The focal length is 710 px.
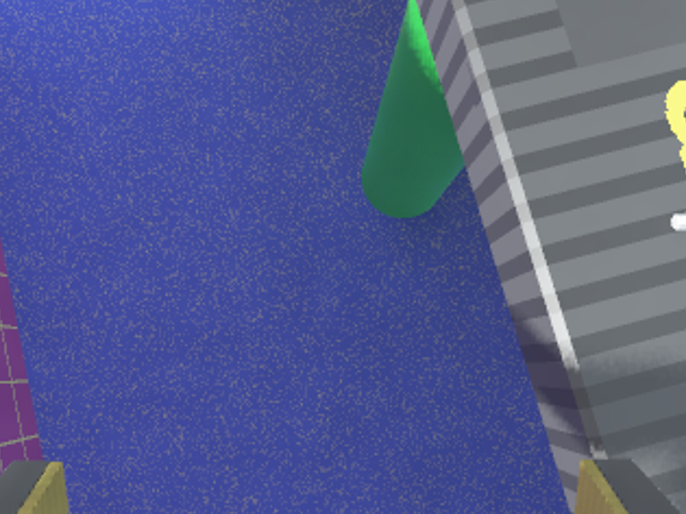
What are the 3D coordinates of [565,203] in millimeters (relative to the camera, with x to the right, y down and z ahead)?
(47, -11, 150)

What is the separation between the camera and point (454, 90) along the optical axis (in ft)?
0.568

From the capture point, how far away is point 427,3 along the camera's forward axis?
17.6 centimetres

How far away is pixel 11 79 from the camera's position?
77.0 centimetres

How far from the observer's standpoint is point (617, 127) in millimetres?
154

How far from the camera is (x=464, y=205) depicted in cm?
77.4

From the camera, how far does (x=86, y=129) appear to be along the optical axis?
0.766 metres

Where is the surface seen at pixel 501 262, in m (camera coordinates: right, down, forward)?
(0.038, 0.001, 0.171)

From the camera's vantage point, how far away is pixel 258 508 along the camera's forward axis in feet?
2.346

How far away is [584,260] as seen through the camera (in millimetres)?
149

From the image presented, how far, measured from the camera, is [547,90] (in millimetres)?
154
